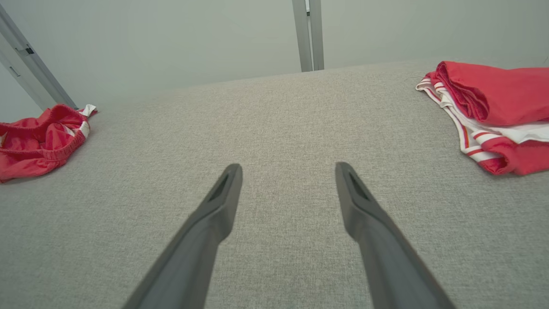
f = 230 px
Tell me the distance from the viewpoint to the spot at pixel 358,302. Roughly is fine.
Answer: 16 centimetres
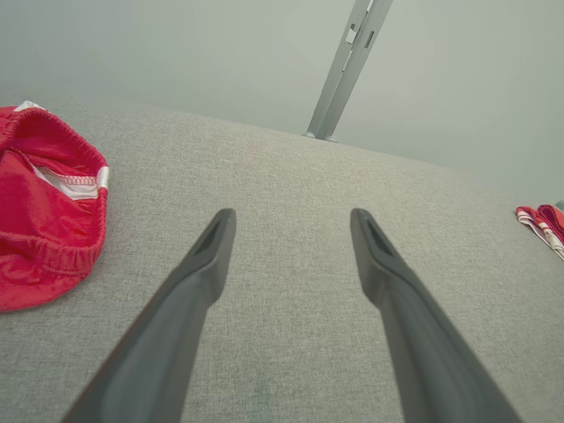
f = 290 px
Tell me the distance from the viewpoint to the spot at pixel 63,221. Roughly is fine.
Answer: 18 centimetres
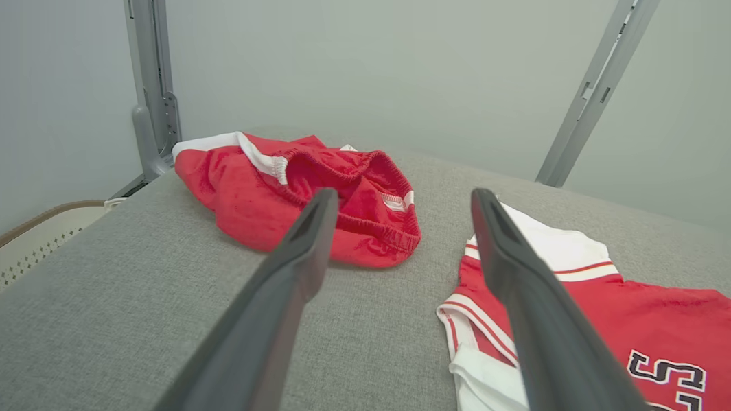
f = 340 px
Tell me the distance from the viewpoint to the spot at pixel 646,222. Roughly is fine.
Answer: 46 centimetres
